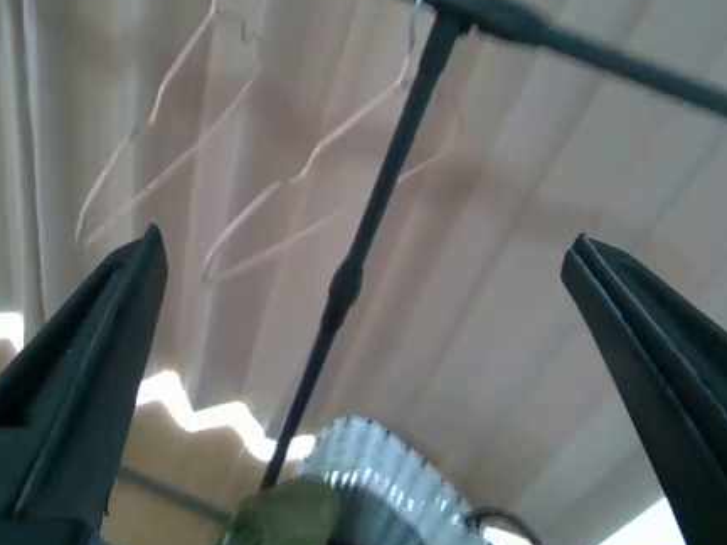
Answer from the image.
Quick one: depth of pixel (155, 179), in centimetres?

97 cm

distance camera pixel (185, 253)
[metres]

1.06 m

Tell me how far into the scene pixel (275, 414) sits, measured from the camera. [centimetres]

128 cm

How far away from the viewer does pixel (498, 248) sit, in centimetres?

97 cm

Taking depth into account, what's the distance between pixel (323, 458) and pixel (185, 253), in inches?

19 in

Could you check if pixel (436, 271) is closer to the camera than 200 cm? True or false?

True

